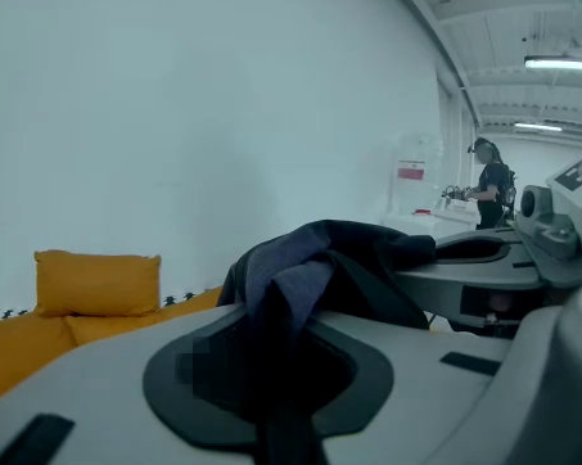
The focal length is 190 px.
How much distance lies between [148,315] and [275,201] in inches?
21.75

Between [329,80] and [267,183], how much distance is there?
22.29 inches

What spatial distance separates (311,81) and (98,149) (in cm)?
80.5

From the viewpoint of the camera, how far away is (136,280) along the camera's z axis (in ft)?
1.366

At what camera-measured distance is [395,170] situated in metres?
1.135

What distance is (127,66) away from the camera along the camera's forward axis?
0.982ft

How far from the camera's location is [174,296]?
56.5cm

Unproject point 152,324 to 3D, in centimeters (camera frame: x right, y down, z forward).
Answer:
(-33.6, 24.3, 39.1)

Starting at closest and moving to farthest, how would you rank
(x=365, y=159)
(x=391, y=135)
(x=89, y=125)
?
(x=89, y=125) → (x=365, y=159) → (x=391, y=135)

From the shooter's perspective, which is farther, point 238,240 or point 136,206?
point 238,240

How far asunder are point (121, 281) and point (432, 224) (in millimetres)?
1344

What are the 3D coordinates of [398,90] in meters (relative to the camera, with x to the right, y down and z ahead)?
(0.776, -0.931, 1.070)

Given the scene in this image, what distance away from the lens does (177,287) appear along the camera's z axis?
567mm

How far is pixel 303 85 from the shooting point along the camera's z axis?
25.67 inches

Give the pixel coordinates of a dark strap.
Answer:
(287, 310)

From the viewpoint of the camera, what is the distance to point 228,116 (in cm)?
52.1

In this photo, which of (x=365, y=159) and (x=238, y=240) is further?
(x=365, y=159)

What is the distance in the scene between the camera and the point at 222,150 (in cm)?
54.4
